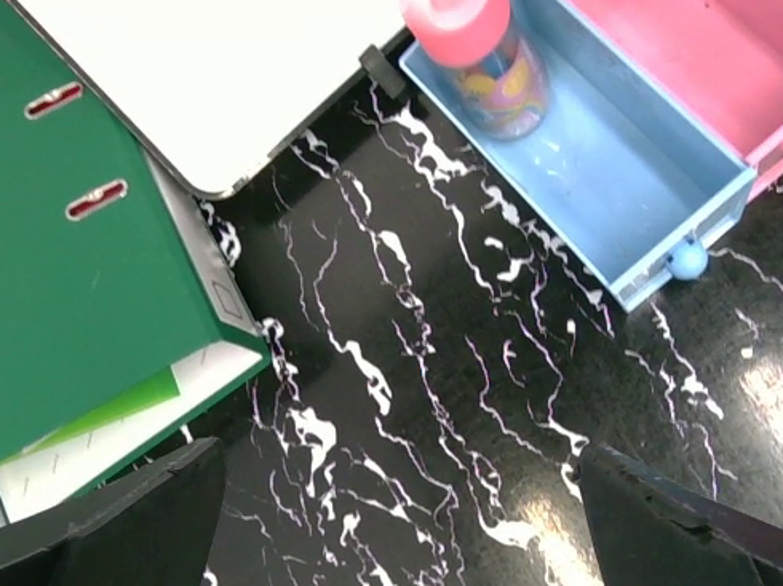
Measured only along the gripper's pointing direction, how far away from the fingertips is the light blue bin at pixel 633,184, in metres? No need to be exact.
0.22 m
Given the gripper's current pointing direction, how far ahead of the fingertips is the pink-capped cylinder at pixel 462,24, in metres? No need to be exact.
0.19 m
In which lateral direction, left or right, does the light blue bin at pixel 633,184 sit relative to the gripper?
right
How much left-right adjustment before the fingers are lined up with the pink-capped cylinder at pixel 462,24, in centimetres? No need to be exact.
right by 2 cm
